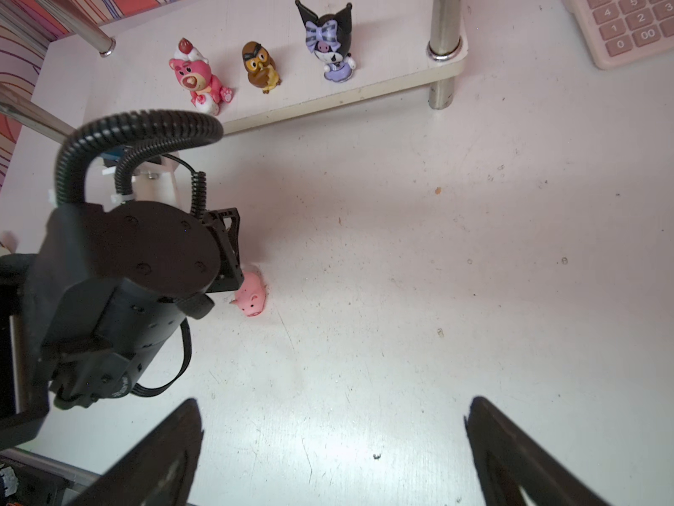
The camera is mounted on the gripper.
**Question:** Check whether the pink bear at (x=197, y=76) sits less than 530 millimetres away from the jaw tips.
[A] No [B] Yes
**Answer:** B

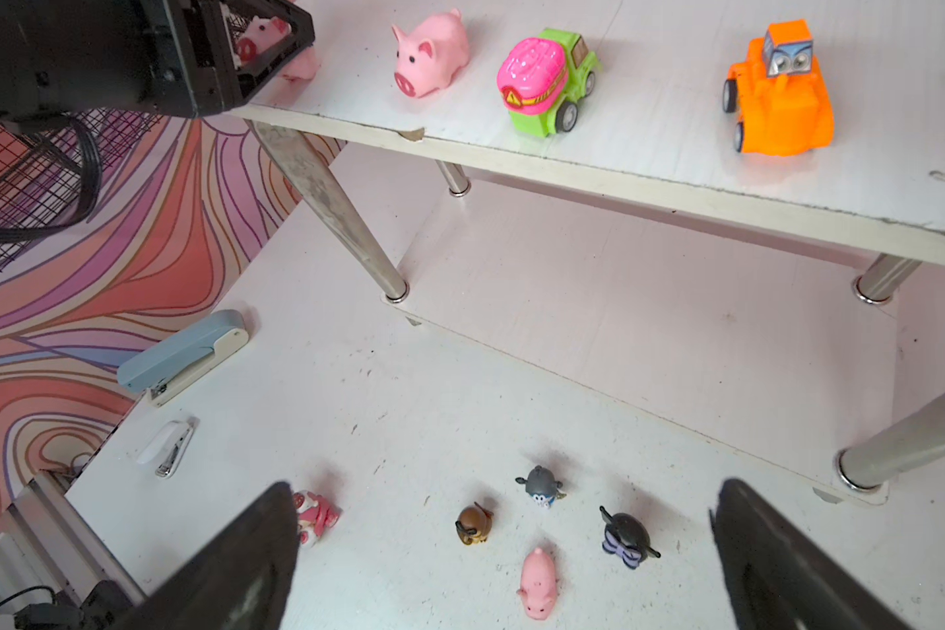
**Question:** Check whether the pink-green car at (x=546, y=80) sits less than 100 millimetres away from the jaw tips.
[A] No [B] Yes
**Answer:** A

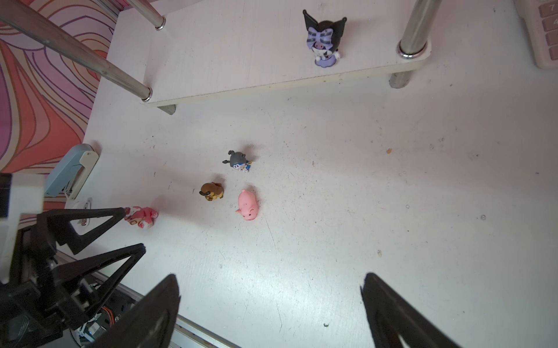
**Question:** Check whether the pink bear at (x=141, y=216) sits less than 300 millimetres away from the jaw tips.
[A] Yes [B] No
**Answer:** B

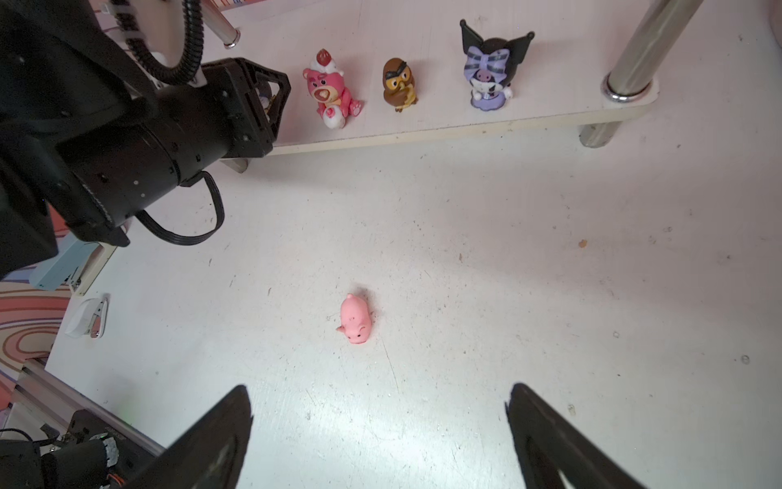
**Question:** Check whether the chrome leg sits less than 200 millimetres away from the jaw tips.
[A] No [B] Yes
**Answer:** A

